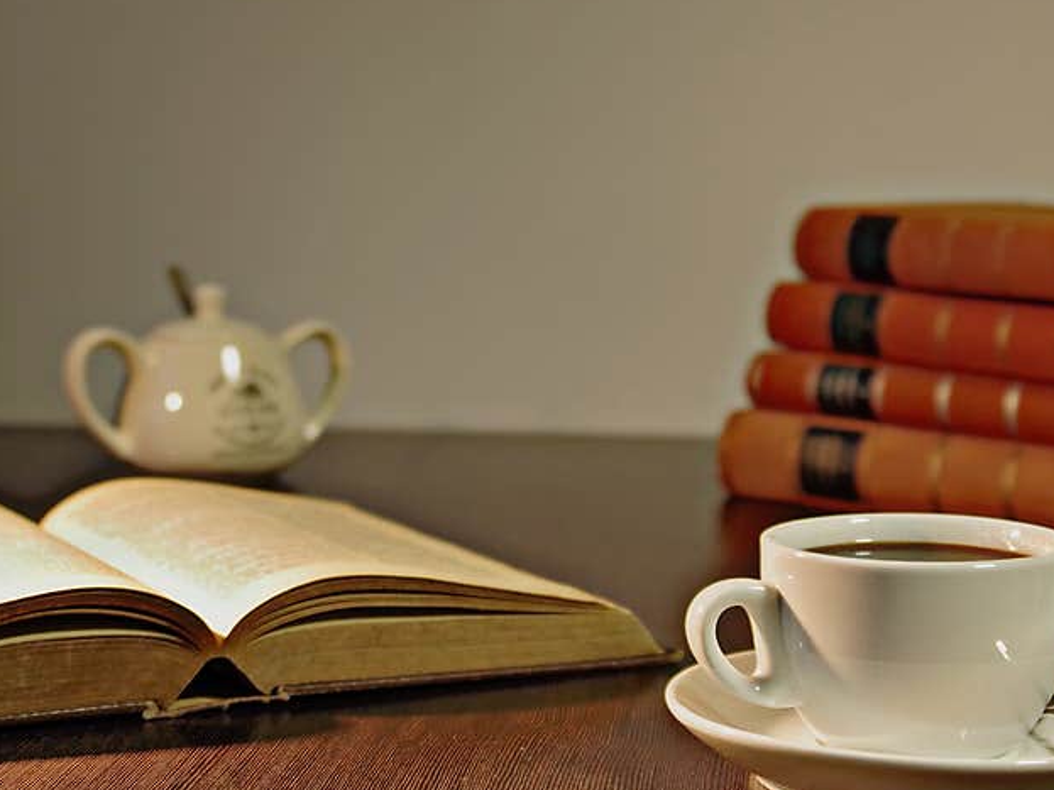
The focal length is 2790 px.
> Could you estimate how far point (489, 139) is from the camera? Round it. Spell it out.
Six feet.
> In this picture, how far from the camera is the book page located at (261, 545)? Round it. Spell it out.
Three feet.
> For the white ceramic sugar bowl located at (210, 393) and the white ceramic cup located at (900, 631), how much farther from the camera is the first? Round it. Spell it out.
Two feet.
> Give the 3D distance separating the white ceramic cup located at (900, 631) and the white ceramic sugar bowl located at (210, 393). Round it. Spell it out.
Two feet.
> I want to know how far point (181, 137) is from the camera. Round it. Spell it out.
Six feet.
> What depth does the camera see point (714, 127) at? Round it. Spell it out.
Six feet.
